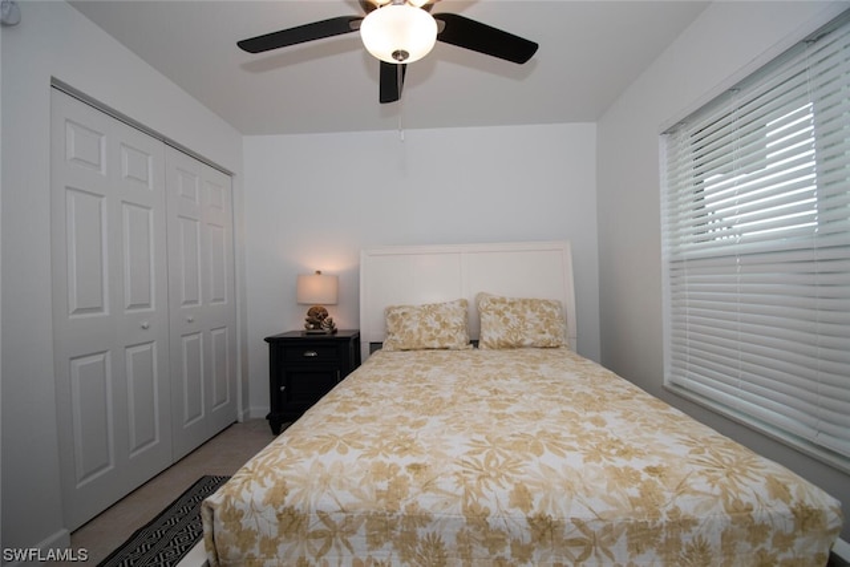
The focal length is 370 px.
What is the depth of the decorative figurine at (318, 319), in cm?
301.2
